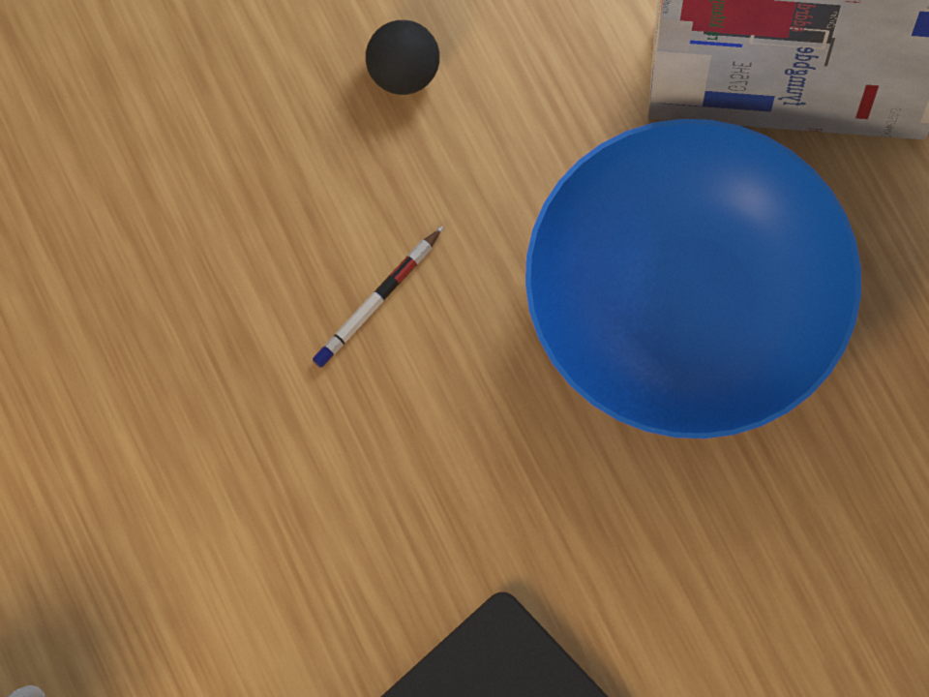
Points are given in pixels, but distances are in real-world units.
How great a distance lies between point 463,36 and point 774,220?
21.3 cm

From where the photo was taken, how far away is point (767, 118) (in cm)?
161.3

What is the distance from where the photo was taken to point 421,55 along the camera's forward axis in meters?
1.602

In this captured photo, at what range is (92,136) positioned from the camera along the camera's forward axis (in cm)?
163.3

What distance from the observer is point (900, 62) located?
1.518 m

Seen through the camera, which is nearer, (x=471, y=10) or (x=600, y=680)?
(x=600, y=680)

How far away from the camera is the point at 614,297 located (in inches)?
62.82

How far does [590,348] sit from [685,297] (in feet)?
0.210

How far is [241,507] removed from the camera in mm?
1569

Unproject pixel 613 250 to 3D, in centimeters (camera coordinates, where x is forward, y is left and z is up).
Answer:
(160.2, -8.4, 5.6)

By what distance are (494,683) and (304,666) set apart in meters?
0.105

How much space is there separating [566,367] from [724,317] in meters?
0.104

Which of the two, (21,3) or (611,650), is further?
(21,3)

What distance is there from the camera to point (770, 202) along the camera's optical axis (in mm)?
1594

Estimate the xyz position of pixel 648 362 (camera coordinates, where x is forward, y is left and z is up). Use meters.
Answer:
(1.584, -0.103, -0.008)

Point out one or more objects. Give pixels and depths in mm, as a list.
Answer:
- ball [403,57]: 1599 mm

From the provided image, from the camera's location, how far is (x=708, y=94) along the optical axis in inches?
62.42
